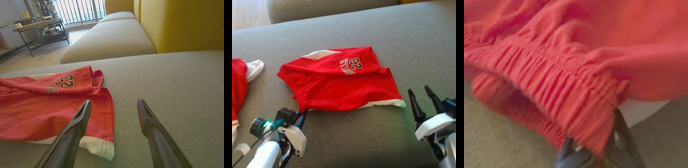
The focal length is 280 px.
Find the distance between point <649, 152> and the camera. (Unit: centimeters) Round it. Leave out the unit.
14
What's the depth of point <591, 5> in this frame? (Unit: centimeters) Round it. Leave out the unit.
15
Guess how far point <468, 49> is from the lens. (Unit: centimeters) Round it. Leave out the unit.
15
